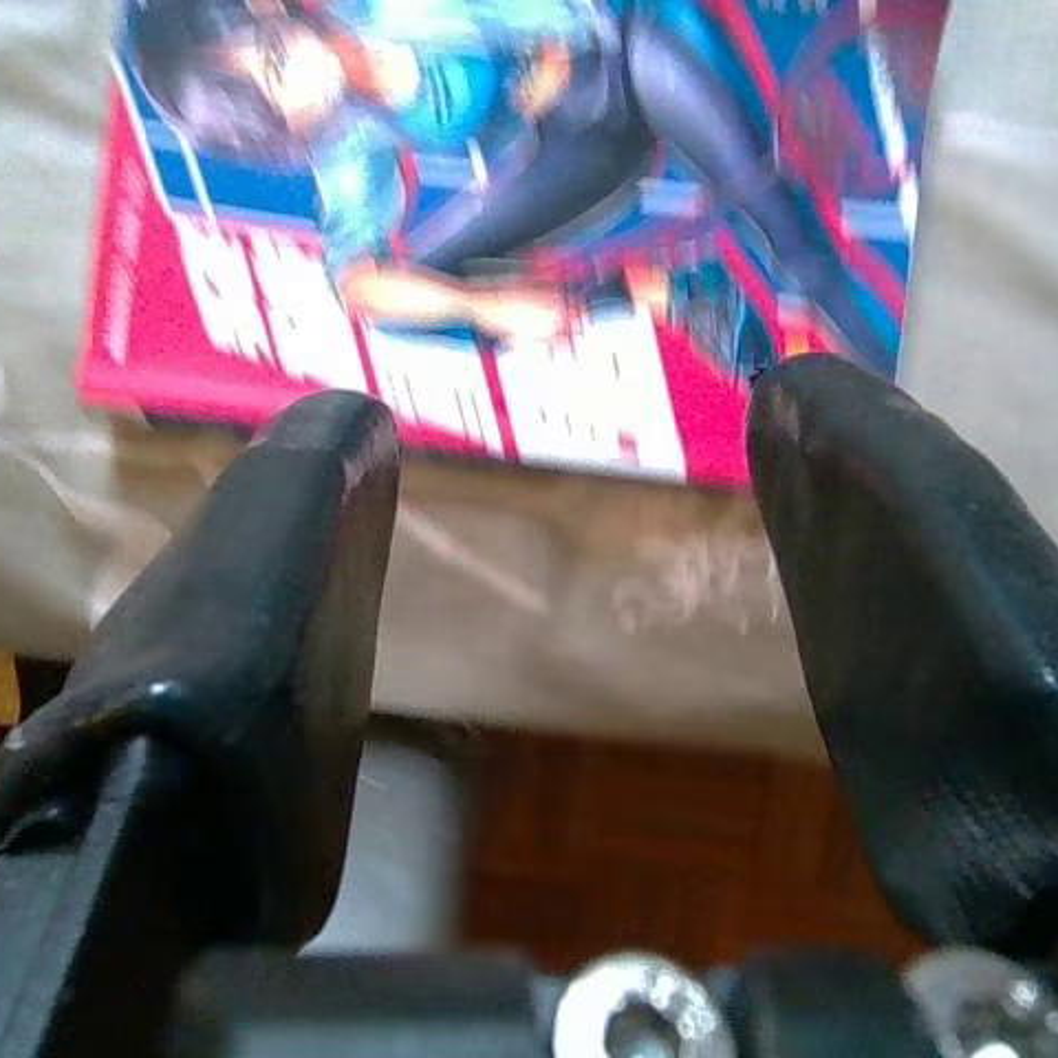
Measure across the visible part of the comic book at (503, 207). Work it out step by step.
Actual span ≈ 21.3 cm
Edges: (106, 164), (908, 251)
Span in pixels = √((908 − 106)² + (251 − 164)²) = 807 px
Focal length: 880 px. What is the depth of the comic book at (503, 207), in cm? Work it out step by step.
Distance from the camera = focal length × actual span ÷ span in pixels = 880 × 21.3 ÷ 807 = 23.2 cm
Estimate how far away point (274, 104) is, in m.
0.23
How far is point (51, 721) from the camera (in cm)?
6.0
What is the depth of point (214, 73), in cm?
22.3
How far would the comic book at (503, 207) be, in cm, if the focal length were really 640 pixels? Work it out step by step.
Distance from the camera = focal length × actual span ÷ span in pixels = 640 × 21.3 ÷ 807 = 16.9 cm
